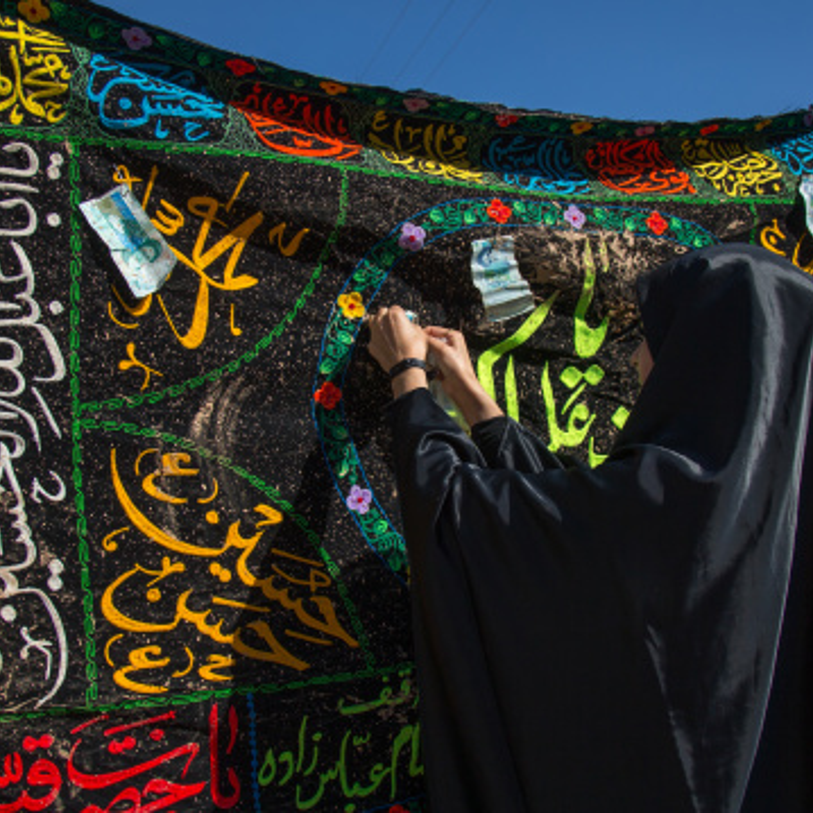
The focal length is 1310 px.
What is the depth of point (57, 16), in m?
1.637
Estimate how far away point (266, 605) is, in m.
1.687
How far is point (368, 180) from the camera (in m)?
1.823
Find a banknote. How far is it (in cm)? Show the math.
Pixel: (130, 241)
Opposite edges: (103, 195), (159, 286)
Size in pixels = √((159 − 103)² + (286 − 195)²) = 107 px
Real size ≈ 13.5 cm
Distance from the camera = focal length × real size ÷ size in pixels = 1310 × 13.5 ÷ 107 = 165.3 cm
